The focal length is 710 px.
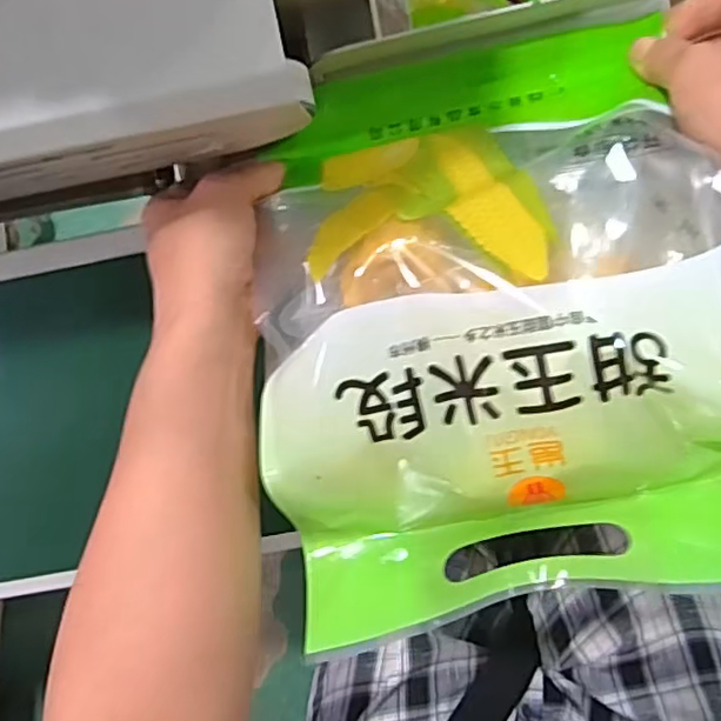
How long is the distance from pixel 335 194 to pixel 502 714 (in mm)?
344

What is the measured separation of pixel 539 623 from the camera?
0.51m

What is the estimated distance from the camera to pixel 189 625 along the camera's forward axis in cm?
29.9

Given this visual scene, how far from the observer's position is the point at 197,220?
13.42 inches

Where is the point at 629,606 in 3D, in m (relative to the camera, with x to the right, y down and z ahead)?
(0.179, 0.164, 0.455)

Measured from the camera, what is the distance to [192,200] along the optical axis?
0.35 m

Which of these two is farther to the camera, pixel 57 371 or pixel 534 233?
pixel 57 371

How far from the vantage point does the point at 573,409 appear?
28.7 centimetres

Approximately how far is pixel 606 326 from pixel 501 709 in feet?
0.99

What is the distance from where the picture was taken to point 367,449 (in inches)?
12.11

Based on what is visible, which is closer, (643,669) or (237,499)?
(237,499)

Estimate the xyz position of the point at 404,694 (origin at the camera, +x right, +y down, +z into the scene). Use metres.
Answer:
(0.029, 0.220, 0.457)

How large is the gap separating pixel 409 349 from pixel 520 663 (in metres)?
0.29

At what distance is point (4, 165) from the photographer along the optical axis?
313 millimetres

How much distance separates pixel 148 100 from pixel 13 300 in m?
0.23

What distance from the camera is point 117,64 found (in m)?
0.28

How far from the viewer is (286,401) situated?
0.32 metres

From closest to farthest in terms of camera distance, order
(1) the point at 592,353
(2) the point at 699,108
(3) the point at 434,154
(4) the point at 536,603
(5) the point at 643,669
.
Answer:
(1) the point at 592,353 < (2) the point at 699,108 < (3) the point at 434,154 < (5) the point at 643,669 < (4) the point at 536,603

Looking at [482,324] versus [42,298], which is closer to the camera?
[482,324]

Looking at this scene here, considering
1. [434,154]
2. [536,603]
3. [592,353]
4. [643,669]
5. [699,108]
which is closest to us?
[592,353]

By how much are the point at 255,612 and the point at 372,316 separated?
0.495ft

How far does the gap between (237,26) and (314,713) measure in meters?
0.43

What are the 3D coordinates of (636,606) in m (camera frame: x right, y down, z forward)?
(0.184, 0.164, 0.454)
